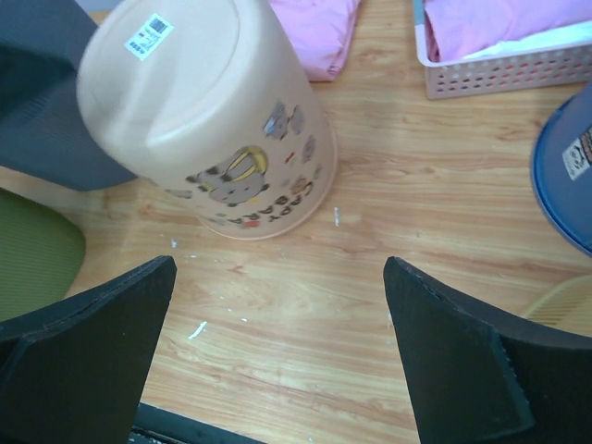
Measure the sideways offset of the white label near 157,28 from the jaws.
That's 11.8 centimeters left.
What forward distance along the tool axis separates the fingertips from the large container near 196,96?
About 18.2 centimeters, forward only.
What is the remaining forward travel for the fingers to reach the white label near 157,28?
26.4 centimeters in the pointing direction.
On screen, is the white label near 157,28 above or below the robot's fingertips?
In the camera image, the white label near 157,28 is above the robot's fingertips.
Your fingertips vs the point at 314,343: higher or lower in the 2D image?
In the 2D image, the fingertips appear higher than the point at 314,343.
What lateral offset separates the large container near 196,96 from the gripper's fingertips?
7.2 centimeters left, more or less.
